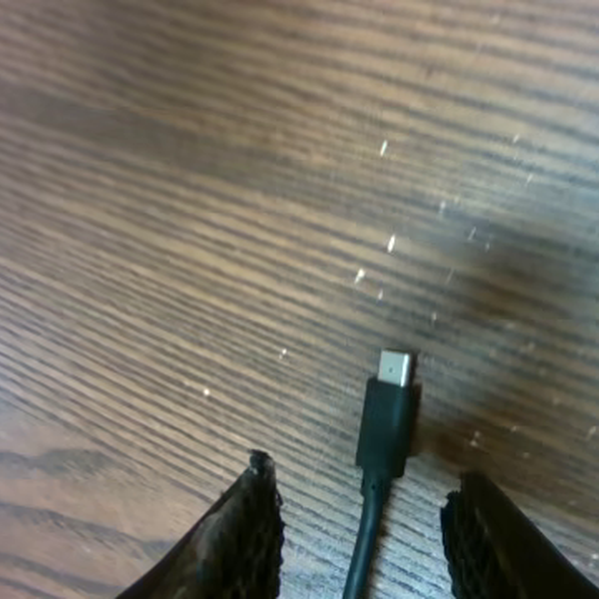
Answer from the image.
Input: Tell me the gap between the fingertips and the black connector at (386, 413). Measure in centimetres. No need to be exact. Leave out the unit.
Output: 3
